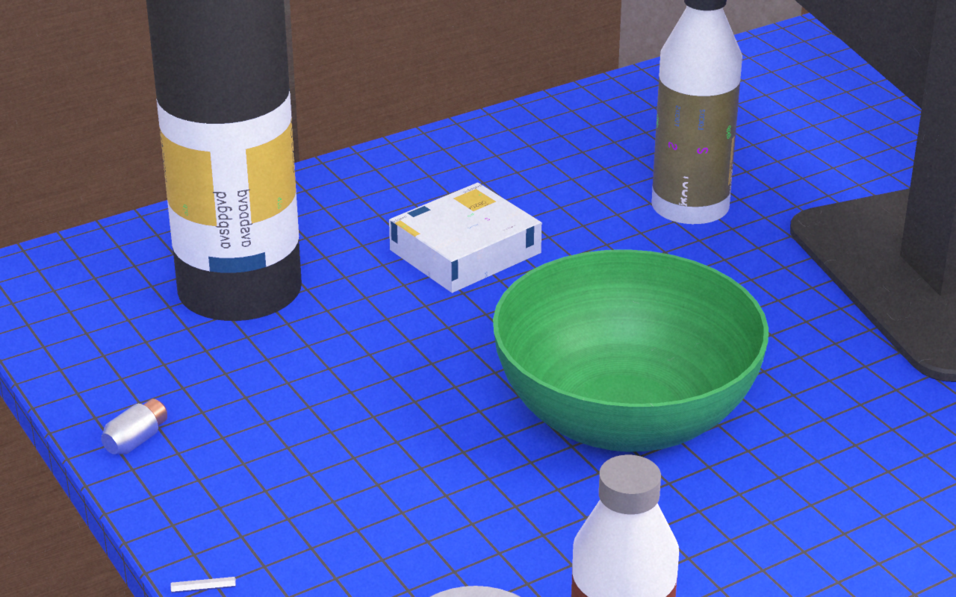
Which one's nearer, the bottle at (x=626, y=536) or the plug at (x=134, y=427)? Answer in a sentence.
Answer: Between the bottle at (x=626, y=536) and the plug at (x=134, y=427), the one that comes first in depth is the bottle.
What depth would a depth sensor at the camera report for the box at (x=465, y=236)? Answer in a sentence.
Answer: The camera is separated from the box at (x=465, y=236) by 1.35 meters.
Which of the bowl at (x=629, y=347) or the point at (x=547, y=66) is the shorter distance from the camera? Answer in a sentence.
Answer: The nearer to the camera, of the bowl at (x=629, y=347) and the point at (x=547, y=66), is the bowl at (x=629, y=347).
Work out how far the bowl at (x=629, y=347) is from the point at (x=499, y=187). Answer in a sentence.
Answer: The point at (x=499, y=187) lies at a distance from the bowl at (x=629, y=347) of about 0.24 meters.
